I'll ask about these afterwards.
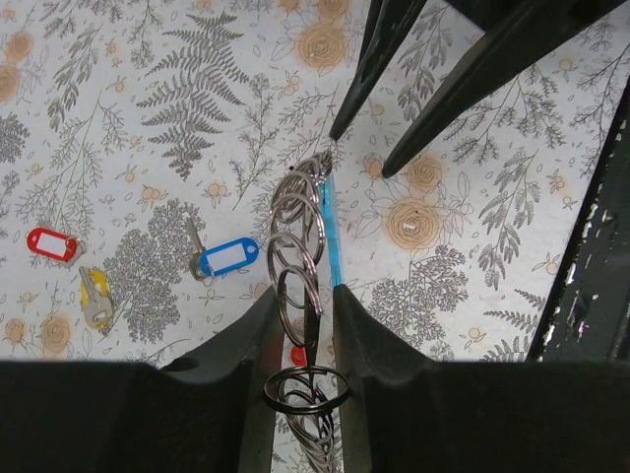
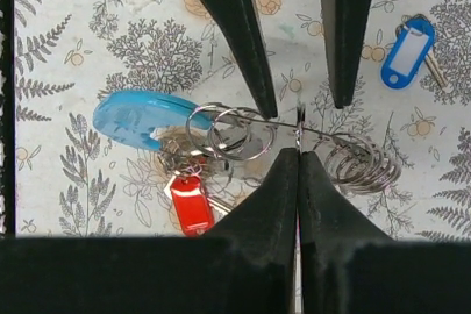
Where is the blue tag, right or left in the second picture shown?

right

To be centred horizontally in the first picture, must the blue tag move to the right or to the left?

right

